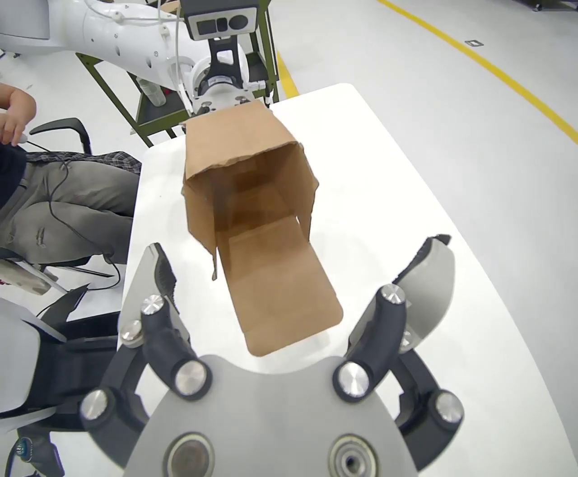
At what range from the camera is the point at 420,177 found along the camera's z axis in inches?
15.17

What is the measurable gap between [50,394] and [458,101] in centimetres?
237.8

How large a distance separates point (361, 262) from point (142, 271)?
1.043 feet

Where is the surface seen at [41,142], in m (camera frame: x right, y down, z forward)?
(-2.294, -0.846, 1.940)

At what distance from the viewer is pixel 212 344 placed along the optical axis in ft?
1.103

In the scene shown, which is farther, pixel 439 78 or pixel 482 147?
pixel 439 78

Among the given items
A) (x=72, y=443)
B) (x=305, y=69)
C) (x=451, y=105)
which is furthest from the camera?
(x=305, y=69)

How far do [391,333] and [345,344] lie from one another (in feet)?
0.882

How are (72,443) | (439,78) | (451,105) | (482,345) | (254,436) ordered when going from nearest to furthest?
1. (254,436)
2. (482,345)
3. (72,443)
4. (451,105)
5. (439,78)

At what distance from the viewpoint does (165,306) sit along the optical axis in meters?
0.083

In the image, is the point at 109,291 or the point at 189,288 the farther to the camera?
the point at 109,291

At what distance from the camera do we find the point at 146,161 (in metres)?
0.575

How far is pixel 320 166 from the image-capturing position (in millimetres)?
450

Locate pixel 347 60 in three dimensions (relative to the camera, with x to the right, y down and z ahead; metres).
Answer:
(0.586, -1.410, 1.723)

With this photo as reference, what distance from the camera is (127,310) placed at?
0.285ft

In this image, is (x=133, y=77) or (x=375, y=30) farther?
(x=375, y=30)

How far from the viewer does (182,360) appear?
0.064 metres

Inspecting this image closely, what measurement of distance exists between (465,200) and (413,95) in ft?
2.916

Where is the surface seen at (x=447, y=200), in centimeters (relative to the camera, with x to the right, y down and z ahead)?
(84.4, -14.3, 102.1)

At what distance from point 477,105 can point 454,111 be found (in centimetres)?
18.0

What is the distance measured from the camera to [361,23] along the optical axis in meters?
2.002

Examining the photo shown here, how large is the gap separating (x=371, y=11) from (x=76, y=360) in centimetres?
352.7

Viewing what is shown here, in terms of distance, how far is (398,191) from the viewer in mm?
386
